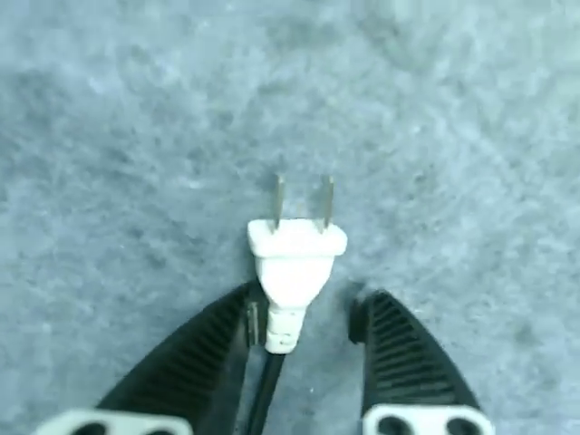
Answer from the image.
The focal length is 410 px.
Checking: how far is the white two-prong plug located at (294, 253) from my camera right now, in cm? Number only.

11.0

depth from camera for the spot at pixel (365, 104)
Give it in cm. Number only.

11.0

depth from camera for the spot at pixel (135, 151)
Give it in cm. Number only.

11.3

